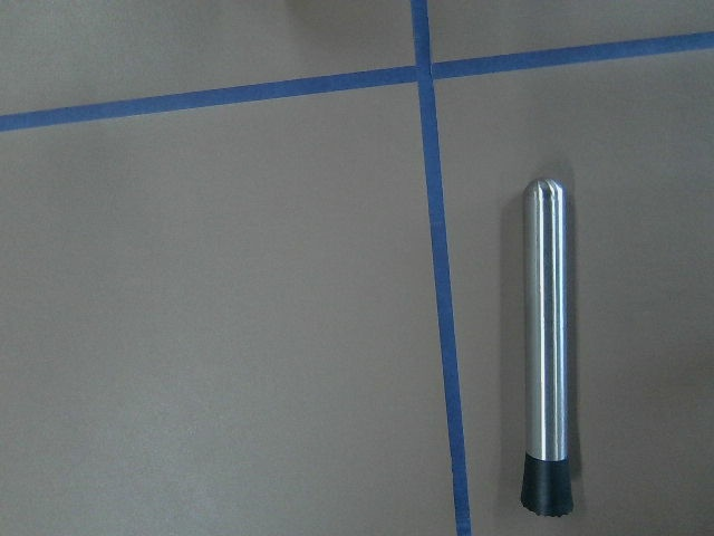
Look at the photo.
Does the spot at pixel 539,172 fall at a range of less than 80 centimeters from the camera? Return JSON.
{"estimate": true}
Please give distance of the spot at pixel 132,271 from the spot at pixel 189,65. Answer in cm. Return JSON.
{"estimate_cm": 13.8}
Guess how far the spot at pixel 189,65 is from the lens. Answer in cm. Return JSON.
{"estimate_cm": 32.6}
distance camera the spot at pixel 444,300
Answer in cm. Return JSON.
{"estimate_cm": 33.6}
How far apart are the spot at pixel 444,300 and the spot at pixel 254,292 in real space, point to point in cm? Return JSON.
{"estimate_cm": 12.4}
How far away does the spot at pixel 202,115 sit from the point where this was shot in cm? Return JSON.
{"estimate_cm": 32.9}
Not the pixel distance, the real one: how far is the spot at pixel 396,309 from the spot at pixel 539,172 in cm? Return JSON.
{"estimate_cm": 12.4}
